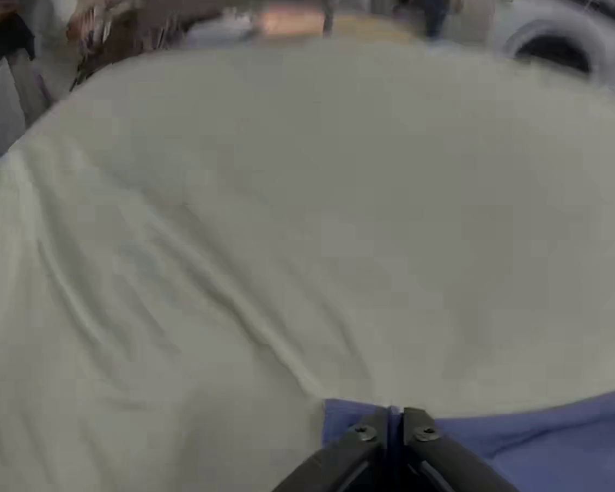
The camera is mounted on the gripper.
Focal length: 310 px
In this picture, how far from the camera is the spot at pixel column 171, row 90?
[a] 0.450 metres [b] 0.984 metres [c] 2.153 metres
a
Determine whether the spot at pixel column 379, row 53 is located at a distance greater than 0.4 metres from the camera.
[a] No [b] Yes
b
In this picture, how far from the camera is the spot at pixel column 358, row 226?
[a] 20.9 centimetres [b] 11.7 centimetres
a
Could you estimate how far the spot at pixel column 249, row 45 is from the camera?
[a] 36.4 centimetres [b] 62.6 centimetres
b
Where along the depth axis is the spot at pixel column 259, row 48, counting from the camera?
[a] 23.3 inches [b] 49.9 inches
a
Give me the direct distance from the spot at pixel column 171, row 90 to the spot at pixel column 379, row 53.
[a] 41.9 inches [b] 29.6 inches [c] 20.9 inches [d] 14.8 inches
d
